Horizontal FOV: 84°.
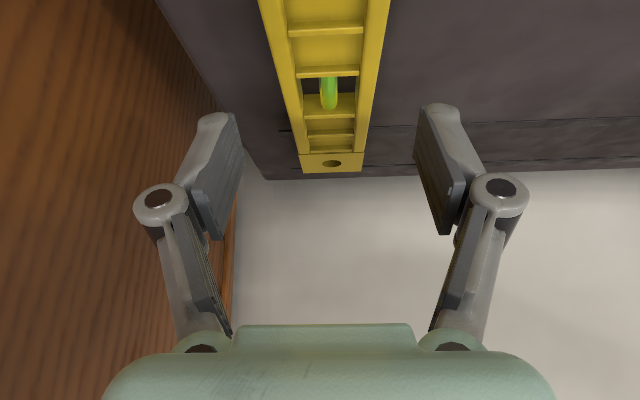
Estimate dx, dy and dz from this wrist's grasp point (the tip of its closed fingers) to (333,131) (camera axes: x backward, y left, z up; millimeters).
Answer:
(-104, -6, 27)

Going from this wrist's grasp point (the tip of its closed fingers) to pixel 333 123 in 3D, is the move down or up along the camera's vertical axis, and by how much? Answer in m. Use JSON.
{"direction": "up", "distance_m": 0.031}

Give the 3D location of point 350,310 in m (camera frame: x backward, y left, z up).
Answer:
(-0.365, -0.032, -0.114)

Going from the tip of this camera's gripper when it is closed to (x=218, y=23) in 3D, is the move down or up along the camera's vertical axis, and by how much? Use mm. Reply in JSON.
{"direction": "up", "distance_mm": 62}

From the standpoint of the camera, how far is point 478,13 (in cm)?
16.1

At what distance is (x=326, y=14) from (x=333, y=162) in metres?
0.158

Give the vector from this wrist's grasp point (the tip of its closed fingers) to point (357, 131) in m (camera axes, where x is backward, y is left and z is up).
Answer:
(-0.097, -0.022, 0.025)

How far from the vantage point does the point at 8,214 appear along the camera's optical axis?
12.6 centimetres

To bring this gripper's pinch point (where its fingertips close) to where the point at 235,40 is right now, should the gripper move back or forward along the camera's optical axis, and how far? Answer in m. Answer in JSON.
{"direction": "forward", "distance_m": 0.040}

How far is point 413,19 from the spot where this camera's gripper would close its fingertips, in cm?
8.1

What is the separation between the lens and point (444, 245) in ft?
1.240

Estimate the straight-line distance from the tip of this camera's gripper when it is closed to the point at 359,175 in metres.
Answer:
0.237

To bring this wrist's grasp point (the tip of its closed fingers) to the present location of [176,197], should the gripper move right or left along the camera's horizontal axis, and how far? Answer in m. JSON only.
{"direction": "left", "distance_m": 0.044}

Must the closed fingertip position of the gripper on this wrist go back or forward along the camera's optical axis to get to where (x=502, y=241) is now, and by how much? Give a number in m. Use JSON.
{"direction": "back", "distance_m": 0.041}

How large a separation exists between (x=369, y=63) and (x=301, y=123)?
67mm

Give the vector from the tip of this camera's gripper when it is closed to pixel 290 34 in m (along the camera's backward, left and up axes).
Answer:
(-0.013, 0.015, 0.050)

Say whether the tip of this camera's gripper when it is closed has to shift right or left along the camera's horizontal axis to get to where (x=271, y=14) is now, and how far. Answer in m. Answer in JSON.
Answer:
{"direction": "left", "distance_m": 0.022}

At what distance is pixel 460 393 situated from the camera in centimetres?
5.0

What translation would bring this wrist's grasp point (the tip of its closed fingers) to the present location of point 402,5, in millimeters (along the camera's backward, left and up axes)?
(-21, -34, 66)

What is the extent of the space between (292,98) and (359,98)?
1.45 inches
